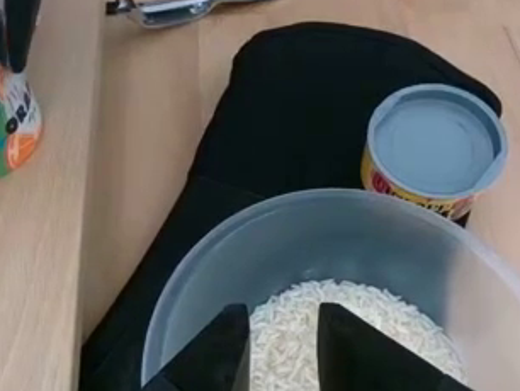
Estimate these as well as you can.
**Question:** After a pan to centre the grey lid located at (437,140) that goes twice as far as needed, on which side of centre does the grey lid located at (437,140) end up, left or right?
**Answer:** left

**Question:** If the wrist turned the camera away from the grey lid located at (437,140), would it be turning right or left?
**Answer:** left

